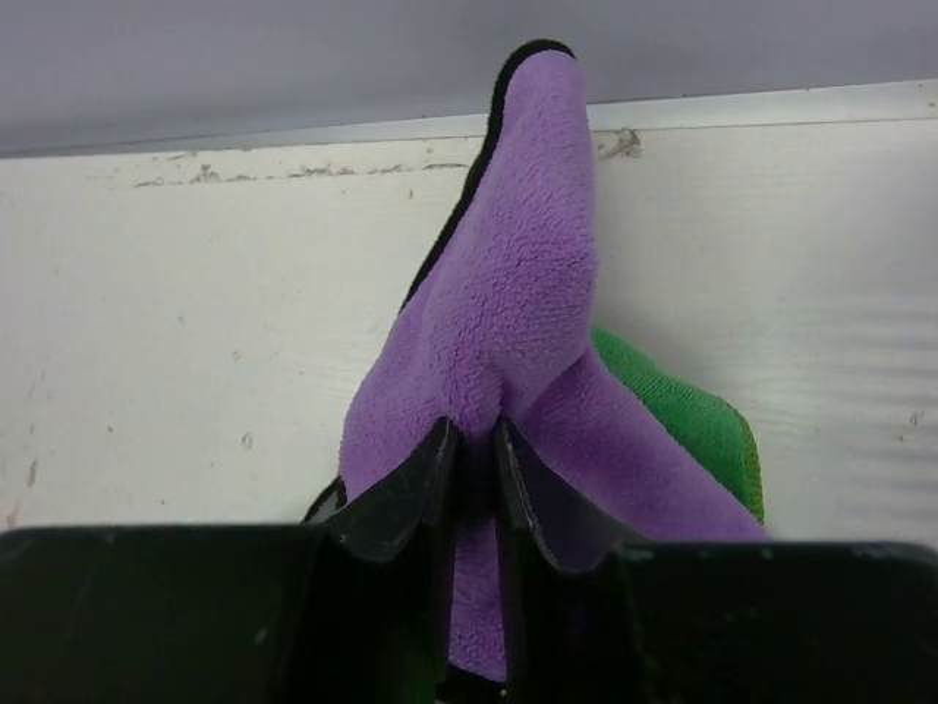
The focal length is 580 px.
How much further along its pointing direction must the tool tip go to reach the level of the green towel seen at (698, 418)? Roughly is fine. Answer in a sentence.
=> The forward offset of the green towel seen at (698, 418) from the gripper's fingertips along the approach axis is 0.04 meters.
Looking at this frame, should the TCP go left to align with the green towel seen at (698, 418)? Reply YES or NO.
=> NO
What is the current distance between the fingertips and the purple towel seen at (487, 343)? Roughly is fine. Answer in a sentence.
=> The gap from the gripper tips to the purple towel seen at (487, 343) is around 0.03 meters.
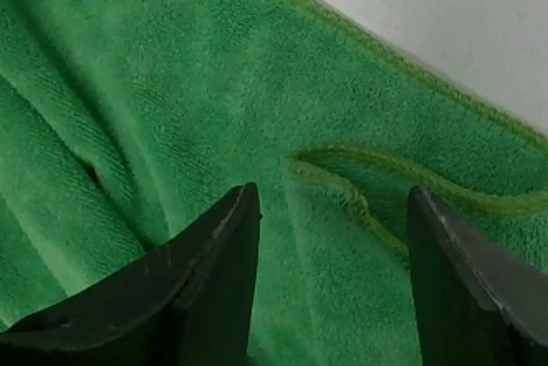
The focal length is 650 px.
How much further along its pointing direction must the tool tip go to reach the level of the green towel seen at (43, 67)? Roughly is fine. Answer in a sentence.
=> The forward offset of the green towel from the gripper's fingertips along the approach axis is 0.06 meters.
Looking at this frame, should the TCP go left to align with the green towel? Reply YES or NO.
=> YES
